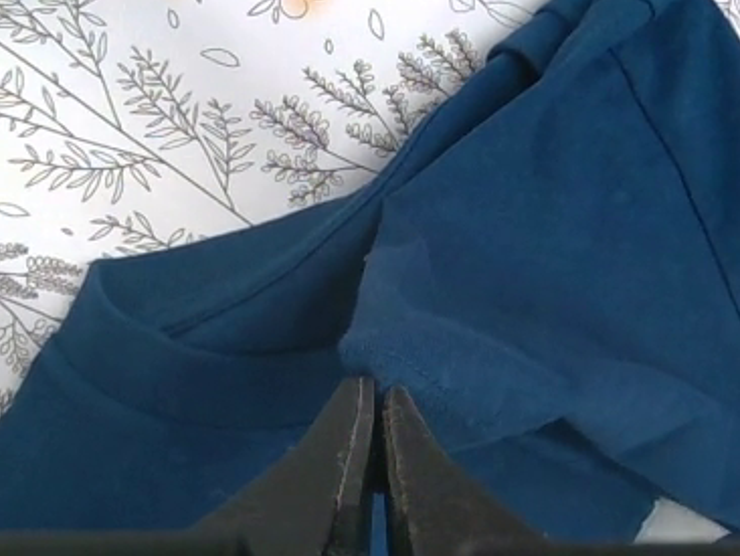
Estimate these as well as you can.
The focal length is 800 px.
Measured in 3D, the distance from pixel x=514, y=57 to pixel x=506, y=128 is 25 mm.
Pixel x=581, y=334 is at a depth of 247 mm.
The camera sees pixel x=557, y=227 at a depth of 245 mm.
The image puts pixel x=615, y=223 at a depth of 251 mm.
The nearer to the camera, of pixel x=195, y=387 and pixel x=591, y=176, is pixel x=195, y=387.
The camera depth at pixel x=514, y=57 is 246 mm.
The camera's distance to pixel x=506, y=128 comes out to 237 mm.
